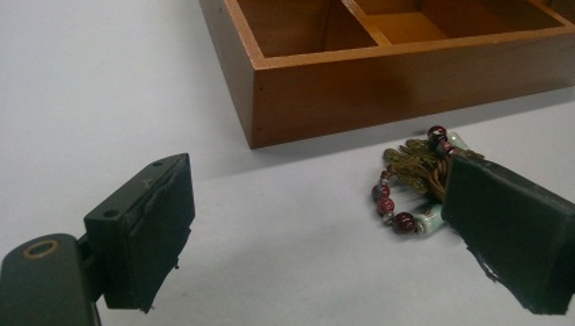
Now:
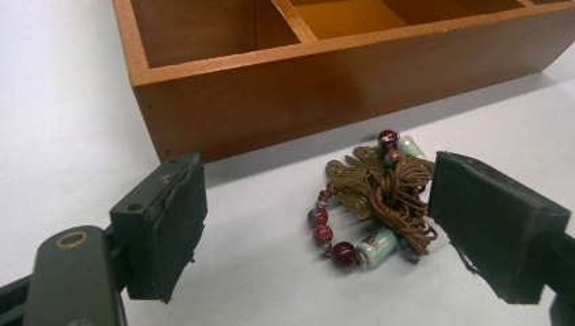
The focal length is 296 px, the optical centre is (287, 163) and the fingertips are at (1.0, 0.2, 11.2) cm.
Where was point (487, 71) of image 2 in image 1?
[525, 81]
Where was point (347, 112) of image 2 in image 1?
[401, 109]
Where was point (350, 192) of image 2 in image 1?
[408, 173]
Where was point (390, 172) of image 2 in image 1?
[445, 157]
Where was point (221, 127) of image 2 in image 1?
[305, 111]
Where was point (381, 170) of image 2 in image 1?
[433, 158]
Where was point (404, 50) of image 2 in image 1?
[460, 58]
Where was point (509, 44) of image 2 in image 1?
[548, 57]
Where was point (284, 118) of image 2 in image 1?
[352, 110]
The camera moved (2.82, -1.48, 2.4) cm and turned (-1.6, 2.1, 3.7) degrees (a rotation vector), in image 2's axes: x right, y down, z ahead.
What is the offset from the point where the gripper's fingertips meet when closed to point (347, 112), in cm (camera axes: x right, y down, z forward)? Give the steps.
In image 1: (401, 109)
Lens distortion: small
With the camera's turn undone = (401, 109) rotated by (1.6, -2.1, -3.7) degrees = (385, 94)
Parallax in x = 385 - 347 = 38 px
Pixels from centre = 385 - 287 = 98 px
Depth = (focal length · move right - pixels from centre · move ahead) / parallax = (296 · 2.82 - 98 · 2.4) / 38 = (834.72 - 235.2) / 38 = 599.52 / 38 = 15.8 cm
Right of the camera = (x - centre x) · depth / focal length = (347 - 287) · 15.8 / 296 = 3.2 cm
Down from the camera = (y - centre y) · depth / focal length = (112 - 163) · 15.8 / 296 = -2.7 cm
Offset = (right, down, depth) - fingertips = (3.2, -2.7, 15.8) - (1.0, 0.2, 11.2) = (2.2, -2.9, 4.6) cm
Would the fingertips close on that exact spot? no
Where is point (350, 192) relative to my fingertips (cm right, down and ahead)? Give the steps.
In image 1: (408, 173)
Lens distortion: small
With the camera's turn undone = (408, 173) rotated by (1.6, -2.1, -3.7) degrees = (396, 157)
Parallax in x = 396 - 350 = 46 px
Pixels from centre = 396 - 287 = 109 px
Depth = (focal length · move right - pixels from centre · move ahead) / parallax = (296 · 2.82 - 109 · 2.4) / 46 = (834.72 - 261.6) / 46 = 573.12 / 46 = 12.5 cm
Right of the camera = (x - centre x) · depth / focal length = (350 - 287) · 12.5 / 296 = 2.7 cm
Down from the camera = (y - centre y) · depth / focal length = (192 - 163) · 12.5 / 296 = 1.2 cm
Offset = (right, down, depth) - fingertips = (2.7, 1.2, 12.5) - (1.0, 0.2, 11.2) = (1.7, 1.0, 1.3) cm
Would the fingertips close on that exact spot? maybe
